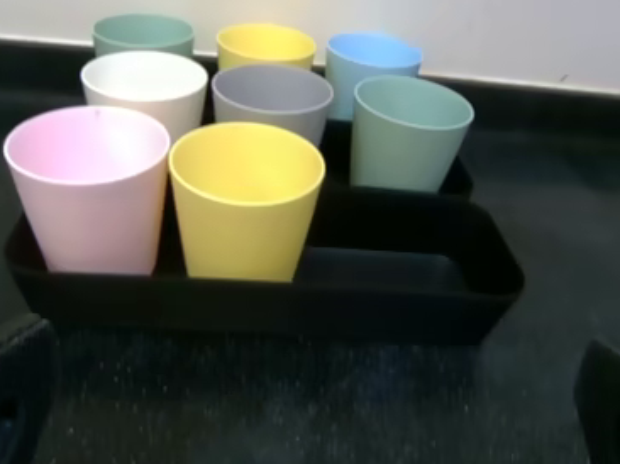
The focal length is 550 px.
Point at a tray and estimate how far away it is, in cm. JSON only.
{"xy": [407, 273], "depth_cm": 35.6}
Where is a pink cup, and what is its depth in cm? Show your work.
Location: (87, 153)
Edges: (83, 272), (88, 107)
Size in pixels = √((88 − 83)² + (272 − 107)²) = 165 px
Actual size ≈ 9.1 cm
Distance from the camera = focal length × actual size / size in pixels = 550 × 9.1 / 165 = 30.3 cm
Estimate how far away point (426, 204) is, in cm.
35.0
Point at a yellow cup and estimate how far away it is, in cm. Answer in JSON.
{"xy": [244, 165], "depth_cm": 31.7}
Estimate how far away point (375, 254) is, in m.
0.368
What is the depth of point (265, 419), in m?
0.257
